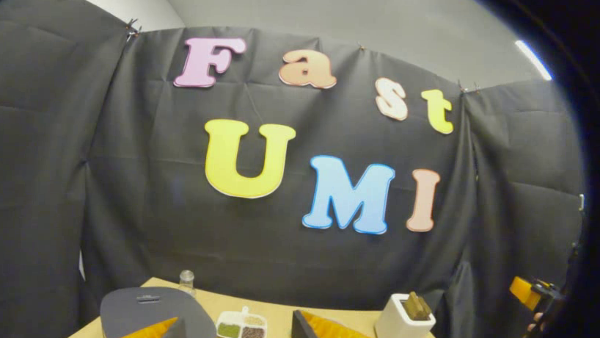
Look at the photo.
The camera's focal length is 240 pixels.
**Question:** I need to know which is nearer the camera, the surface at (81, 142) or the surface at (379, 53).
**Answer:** the surface at (81, 142)

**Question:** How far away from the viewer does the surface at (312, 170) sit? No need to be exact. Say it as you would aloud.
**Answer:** eighty-eight centimetres

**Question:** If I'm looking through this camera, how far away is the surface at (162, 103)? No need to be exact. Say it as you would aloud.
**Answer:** eighty-five centimetres

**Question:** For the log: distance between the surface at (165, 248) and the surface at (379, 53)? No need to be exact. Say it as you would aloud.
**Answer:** one hundred forty-three centimetres

